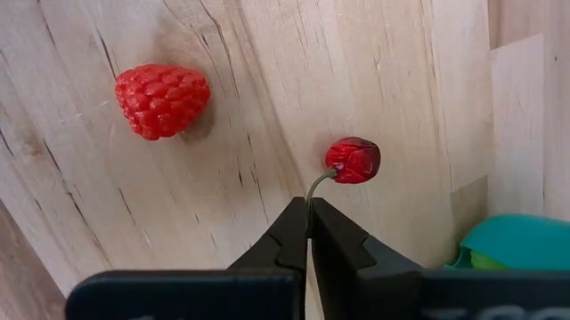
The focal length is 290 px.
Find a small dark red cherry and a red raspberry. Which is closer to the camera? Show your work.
Small dark red cherry: at (353, 160), depth ~ 11.6 cm
Red raspberry: at (162, 100), depth ~ 8.3 cm
Compare the depths: 8.3 < 11.6
Answer: red raspberry
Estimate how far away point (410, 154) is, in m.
0.147
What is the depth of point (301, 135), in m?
0.123
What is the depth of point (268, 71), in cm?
11.2
